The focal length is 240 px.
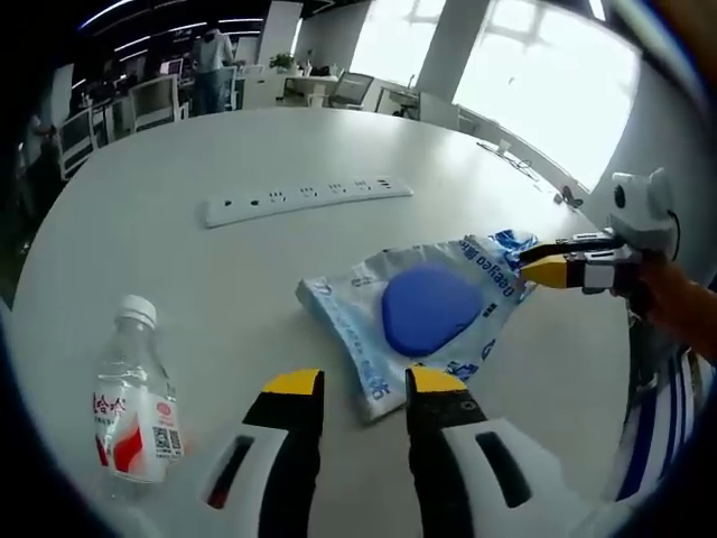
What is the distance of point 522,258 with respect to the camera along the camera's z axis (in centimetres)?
21.2

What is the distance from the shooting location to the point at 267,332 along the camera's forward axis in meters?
0.15

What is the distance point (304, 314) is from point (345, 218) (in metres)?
0.13

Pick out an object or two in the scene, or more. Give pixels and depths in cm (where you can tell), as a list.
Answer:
- power strip (304, 195): 27.7 cm
- wipes pack (431, 313): 18.6 cm
- bottle (137, 392)

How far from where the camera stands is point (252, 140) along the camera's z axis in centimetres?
37.7

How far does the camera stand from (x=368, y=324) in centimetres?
16.8

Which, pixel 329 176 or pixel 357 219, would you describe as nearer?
pixel 357 219

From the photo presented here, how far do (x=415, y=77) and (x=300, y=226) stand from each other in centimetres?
319.4

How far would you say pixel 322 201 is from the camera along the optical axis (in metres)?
0.28

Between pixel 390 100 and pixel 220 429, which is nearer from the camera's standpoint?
pixel 220 429

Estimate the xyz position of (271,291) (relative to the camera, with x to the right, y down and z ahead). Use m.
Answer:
(-0.075, 0.020, 0.178)

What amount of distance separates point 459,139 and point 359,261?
3.420ft

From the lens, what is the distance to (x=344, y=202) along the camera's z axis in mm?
289

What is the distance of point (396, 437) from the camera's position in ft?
0.41

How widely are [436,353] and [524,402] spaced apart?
0.11 m

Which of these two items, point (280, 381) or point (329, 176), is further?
point (329, 176)

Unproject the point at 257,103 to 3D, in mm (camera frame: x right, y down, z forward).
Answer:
(-1243, -1879, 2017)

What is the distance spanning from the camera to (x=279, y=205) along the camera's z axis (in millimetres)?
254
